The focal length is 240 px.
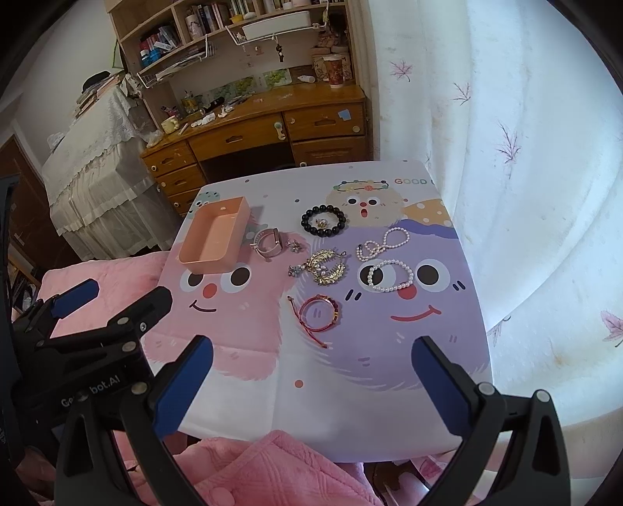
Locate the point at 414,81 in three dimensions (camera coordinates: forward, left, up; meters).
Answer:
(0.423, -0.257, 0.473)

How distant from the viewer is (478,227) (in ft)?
1.033

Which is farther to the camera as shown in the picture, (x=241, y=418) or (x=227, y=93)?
(x=227, y=93)

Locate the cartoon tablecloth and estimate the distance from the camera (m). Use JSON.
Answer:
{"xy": [351, 401], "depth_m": 0.297}

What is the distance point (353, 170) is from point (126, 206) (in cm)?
140.5

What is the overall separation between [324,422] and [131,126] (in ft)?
5.255

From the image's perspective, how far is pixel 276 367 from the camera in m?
0.343

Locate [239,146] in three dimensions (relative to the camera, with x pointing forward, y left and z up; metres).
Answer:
(0.970, 0.342, 0.566)

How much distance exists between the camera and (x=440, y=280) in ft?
1.219

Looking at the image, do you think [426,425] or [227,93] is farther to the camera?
[227,93]

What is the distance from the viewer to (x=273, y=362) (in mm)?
348

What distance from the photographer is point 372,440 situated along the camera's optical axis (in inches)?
10.20

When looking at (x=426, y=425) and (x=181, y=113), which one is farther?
(x=181, y=113)

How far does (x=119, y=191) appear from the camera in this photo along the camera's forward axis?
3.362ft

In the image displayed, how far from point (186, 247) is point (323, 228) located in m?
0.305

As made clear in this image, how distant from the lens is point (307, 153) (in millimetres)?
1004

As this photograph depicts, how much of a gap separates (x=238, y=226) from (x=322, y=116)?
675mm

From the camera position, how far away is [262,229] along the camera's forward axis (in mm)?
486
